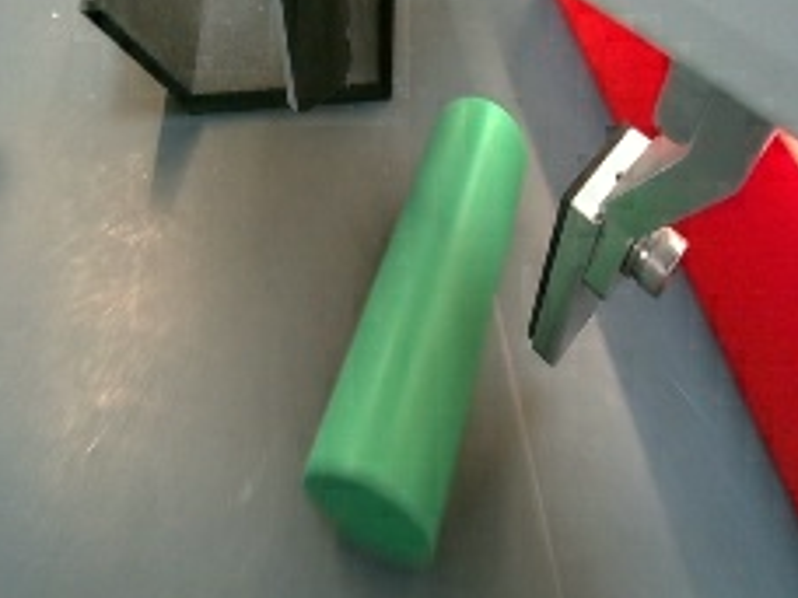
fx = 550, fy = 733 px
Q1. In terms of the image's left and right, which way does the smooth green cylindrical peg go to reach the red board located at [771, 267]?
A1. right

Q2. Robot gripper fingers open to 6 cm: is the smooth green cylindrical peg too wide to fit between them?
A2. no

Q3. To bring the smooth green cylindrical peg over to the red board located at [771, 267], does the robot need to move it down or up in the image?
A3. up

